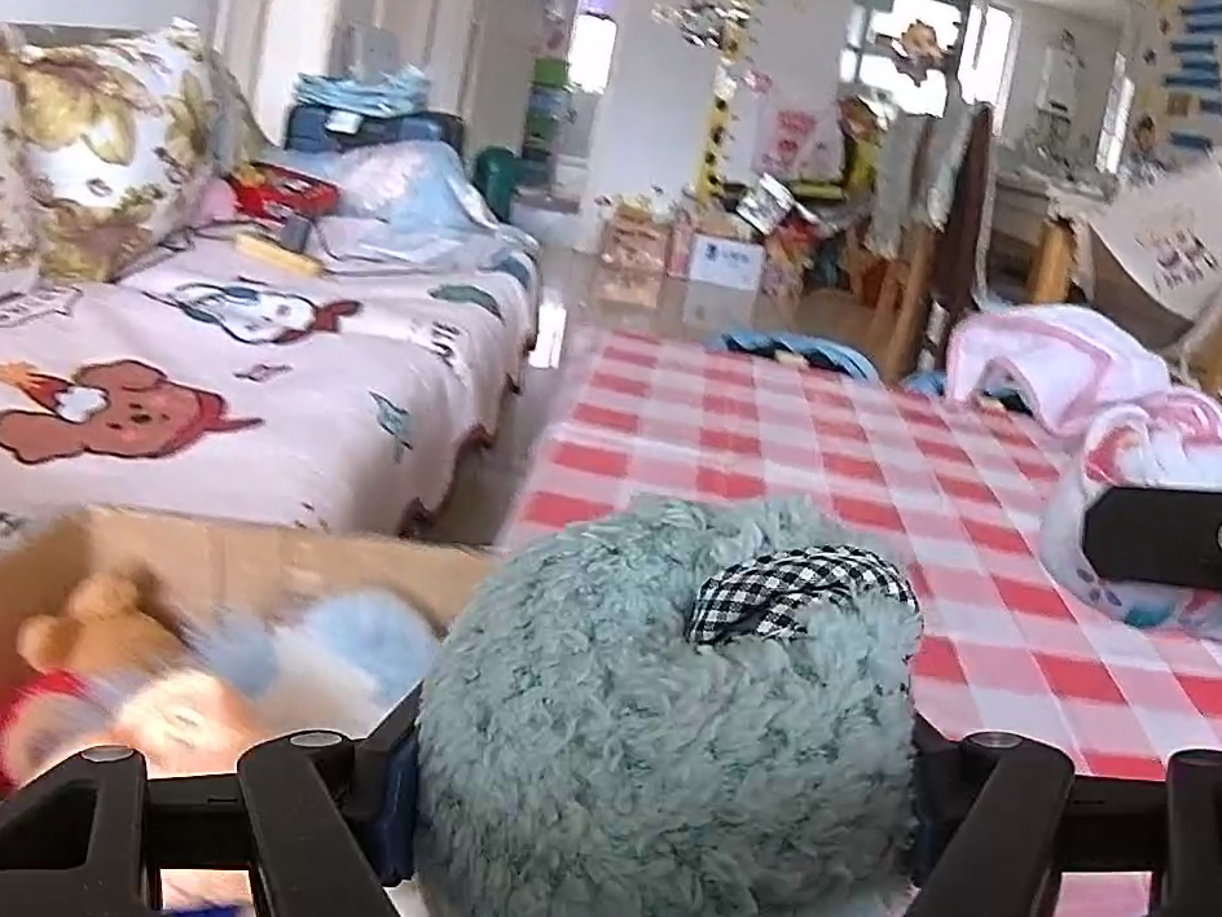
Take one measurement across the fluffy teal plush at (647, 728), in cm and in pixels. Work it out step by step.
Real span: about 6.0 cm
Edge pixels: (417, 722), (911, 735)
Span in pixels = sqrt((911 - 417)^2 + (735 - 722)^2) = 494 px
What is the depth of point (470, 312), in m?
1.396
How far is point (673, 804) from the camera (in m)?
0.101
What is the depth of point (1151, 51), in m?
2.978
